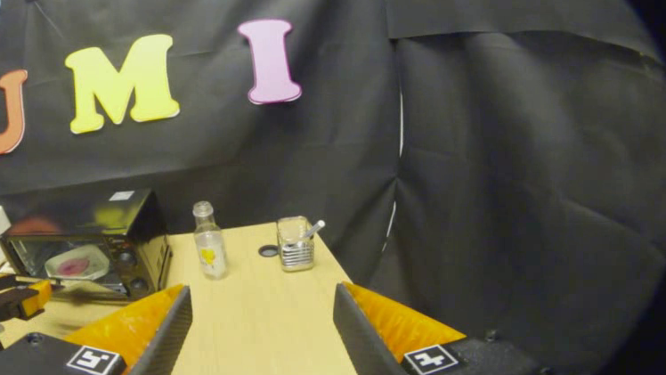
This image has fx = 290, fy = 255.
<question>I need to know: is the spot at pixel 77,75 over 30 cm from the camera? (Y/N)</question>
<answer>Y</answer>
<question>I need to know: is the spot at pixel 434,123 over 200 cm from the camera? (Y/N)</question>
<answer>N</answer>
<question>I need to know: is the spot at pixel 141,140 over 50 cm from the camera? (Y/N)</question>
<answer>Y</answer>
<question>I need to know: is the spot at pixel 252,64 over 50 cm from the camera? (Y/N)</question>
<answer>Y</answer>
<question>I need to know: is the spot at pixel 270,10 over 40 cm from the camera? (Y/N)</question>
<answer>Y</answer>
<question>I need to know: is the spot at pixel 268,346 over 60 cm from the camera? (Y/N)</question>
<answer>N</answer>
